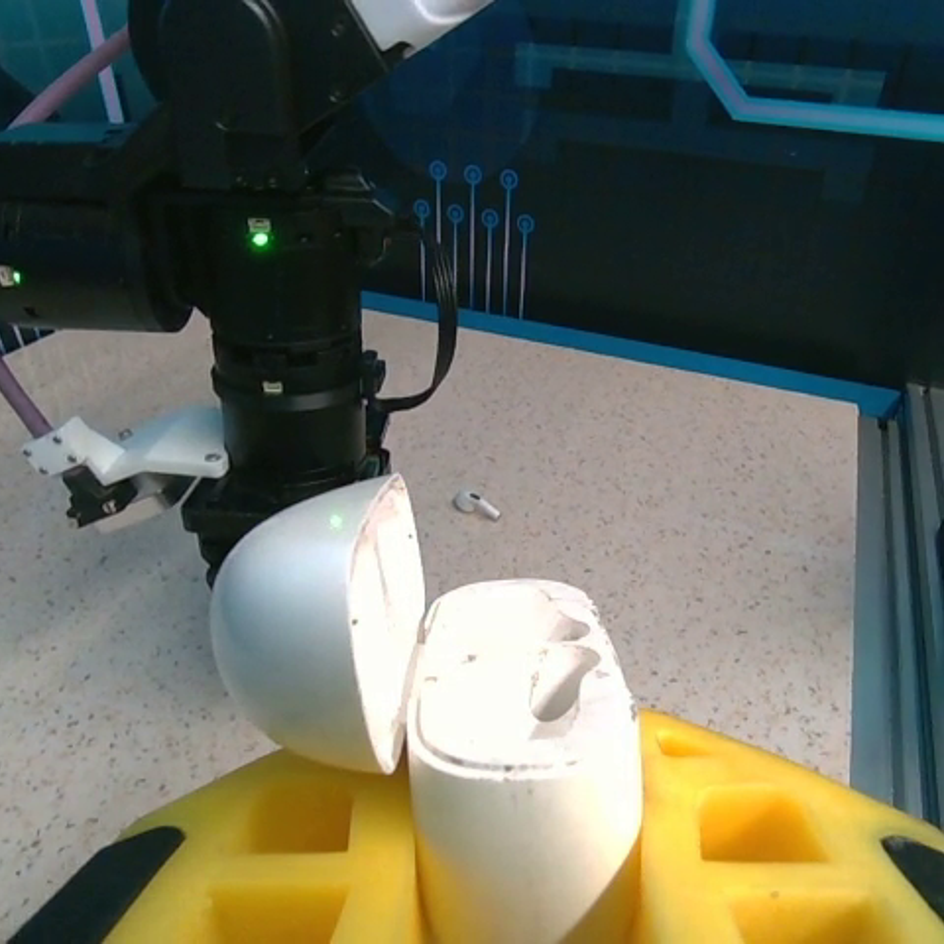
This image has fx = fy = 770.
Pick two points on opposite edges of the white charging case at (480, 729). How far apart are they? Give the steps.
Actual span ≈ 4.4 cm
Edge pixels: (291, 508), (627, 901)
Apparent span = √((627 − 291)² + (901 − 508)²) = 517 px
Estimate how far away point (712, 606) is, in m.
0.43
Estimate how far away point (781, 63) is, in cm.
58.6
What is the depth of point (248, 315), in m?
0.27
